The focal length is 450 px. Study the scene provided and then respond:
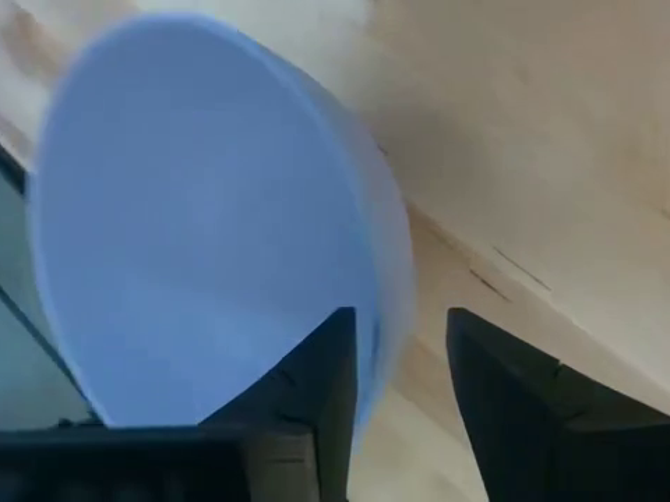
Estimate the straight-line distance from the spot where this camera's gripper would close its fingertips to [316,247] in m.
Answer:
0.072

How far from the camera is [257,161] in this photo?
0.561ft

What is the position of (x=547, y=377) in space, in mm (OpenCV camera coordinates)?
(34, 20, 70)

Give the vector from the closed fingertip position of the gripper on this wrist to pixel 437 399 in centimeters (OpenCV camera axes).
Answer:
(2.3, 4.3, 7.5)

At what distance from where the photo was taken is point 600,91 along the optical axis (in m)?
0.131

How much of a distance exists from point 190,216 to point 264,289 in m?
0.042

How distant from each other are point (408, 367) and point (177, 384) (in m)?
0.092

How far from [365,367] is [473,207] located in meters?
0.078

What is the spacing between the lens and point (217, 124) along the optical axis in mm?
165

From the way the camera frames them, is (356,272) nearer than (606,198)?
No

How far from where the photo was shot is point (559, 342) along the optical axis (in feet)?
0.499

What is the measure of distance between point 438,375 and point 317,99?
0.120m

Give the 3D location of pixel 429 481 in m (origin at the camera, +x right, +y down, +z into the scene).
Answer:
(0.041, 0.100, 0.194)

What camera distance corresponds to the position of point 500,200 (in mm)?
154

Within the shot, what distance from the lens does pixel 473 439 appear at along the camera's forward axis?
8.8 centimetres

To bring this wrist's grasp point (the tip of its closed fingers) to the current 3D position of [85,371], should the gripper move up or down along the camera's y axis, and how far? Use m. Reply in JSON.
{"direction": "down", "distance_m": 0.027}

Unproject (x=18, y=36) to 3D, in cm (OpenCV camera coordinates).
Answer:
(-19.6, -13.3, 29.6)

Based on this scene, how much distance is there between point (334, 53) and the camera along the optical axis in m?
0.178

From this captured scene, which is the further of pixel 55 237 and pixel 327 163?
pixel 55 237

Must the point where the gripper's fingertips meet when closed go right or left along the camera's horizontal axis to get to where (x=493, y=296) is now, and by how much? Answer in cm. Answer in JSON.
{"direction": "right", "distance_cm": 3.9}

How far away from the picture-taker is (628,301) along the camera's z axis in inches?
5.42

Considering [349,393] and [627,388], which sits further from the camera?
[627,388]

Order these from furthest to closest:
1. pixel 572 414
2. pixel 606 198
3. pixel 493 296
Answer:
pixel 493 296, pixel 606 198, pixel 572 414

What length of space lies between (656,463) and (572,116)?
122mm

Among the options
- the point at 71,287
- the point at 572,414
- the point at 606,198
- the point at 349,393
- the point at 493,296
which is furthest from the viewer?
the point at 71,287

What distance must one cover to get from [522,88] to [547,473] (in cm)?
12.2

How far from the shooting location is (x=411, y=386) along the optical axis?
7.44 inches
